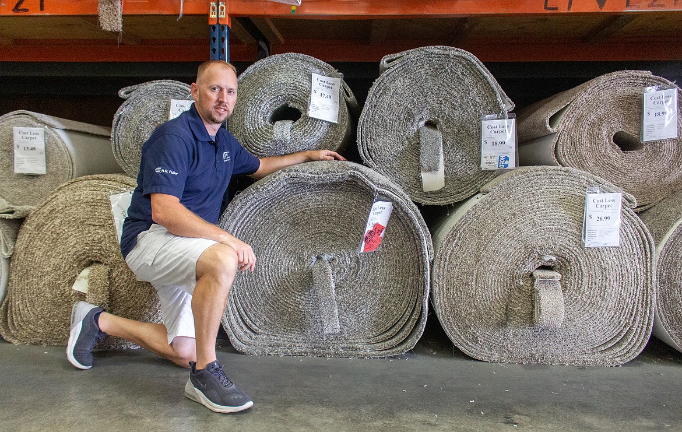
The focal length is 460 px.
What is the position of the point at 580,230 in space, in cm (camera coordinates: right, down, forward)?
(67, 4, 131)

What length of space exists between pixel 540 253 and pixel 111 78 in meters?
1.95

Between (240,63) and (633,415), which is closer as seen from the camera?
(633,415)

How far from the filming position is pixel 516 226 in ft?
4.31

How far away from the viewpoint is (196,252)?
1.11m

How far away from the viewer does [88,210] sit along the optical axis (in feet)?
4.64

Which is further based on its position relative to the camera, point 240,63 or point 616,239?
point 240,63

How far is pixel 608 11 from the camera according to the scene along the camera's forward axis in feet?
4.52

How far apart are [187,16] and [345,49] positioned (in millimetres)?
648

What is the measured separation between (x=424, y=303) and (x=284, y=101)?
2.42 feet

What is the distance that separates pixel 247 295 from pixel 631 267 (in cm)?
112

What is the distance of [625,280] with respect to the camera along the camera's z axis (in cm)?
133

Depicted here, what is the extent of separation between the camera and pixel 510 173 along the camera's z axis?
1.33 meters

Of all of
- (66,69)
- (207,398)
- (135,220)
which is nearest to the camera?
(207,398)

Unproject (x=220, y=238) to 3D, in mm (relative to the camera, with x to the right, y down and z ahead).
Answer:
(-295, 54, 1133)

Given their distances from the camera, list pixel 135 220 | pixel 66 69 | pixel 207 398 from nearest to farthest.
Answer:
1. pixel 207 398
2. pixel 135 220
3. pixel 66 69

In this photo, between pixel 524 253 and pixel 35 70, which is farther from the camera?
pixel 35 70

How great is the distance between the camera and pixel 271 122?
153cm

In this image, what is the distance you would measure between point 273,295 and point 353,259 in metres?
0.27

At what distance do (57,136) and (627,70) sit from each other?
5.84 ft

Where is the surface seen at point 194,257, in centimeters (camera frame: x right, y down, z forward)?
(-35, 10, 110)

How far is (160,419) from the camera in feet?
3.29

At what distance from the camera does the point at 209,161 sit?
4.16 feet
